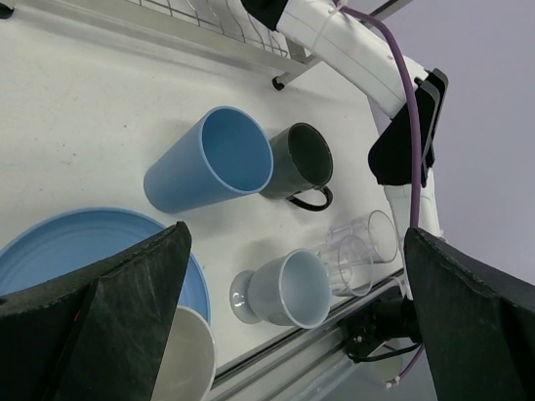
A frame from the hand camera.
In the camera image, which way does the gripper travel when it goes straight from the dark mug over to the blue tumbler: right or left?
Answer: left
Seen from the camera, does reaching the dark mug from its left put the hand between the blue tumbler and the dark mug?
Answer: yes
